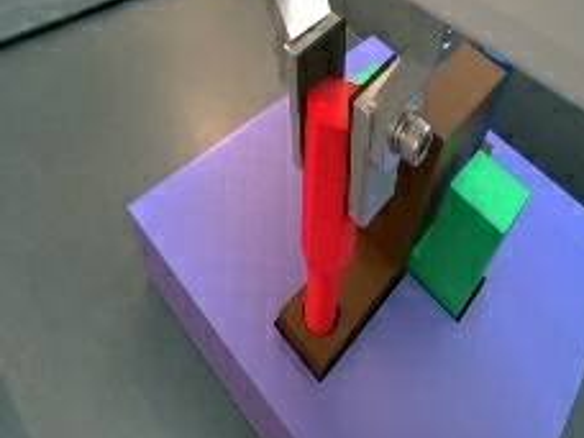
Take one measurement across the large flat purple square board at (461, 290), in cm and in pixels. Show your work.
Physical size ≈ 24.4 cm
Edge pixels: (259, 432), (583, 206)
Size in the image = sqrt((583 - 259)^2 + (432 - 206)^2) = 395 px
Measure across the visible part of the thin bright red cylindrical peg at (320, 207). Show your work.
Physical size ≈ 1.7 cm
Edge pixels: (303, 207), (347, 207)
Size in the image = 347 - 303 = 44 px
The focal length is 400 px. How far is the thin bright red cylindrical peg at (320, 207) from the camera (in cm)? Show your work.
Depth = focal length * physical size / size in the image = 400 * 1.7 / 44 = 15.5 cm
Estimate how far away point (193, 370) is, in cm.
24.5
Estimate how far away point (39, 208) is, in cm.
28.3
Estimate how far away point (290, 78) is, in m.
0.128
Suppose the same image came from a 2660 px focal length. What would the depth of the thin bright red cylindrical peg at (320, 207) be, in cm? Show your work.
Depth = focal length * physical size / size in the image = 2660 * 1.7 / 44 = 102.8 cm
